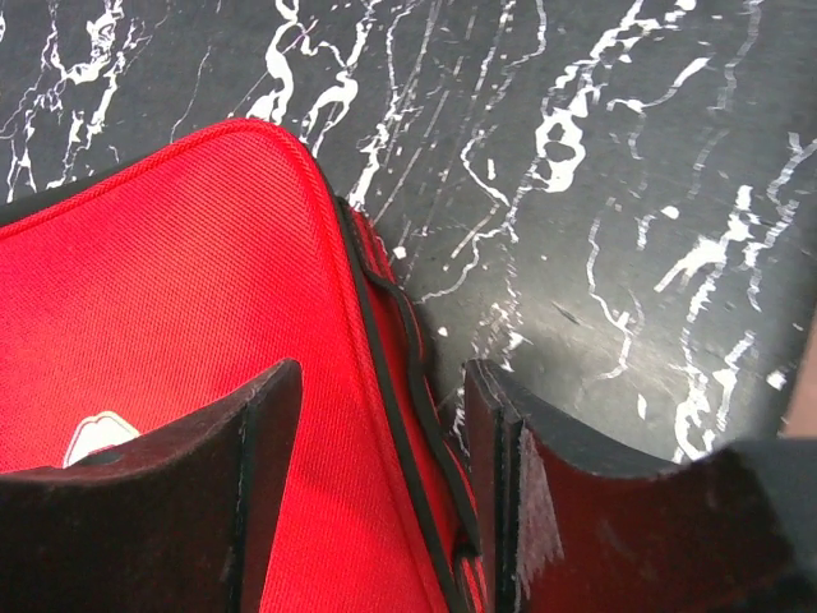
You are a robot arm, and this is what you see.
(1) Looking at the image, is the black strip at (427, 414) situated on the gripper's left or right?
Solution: right
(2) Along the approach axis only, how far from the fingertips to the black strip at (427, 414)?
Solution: roughly 1.5 centimeters
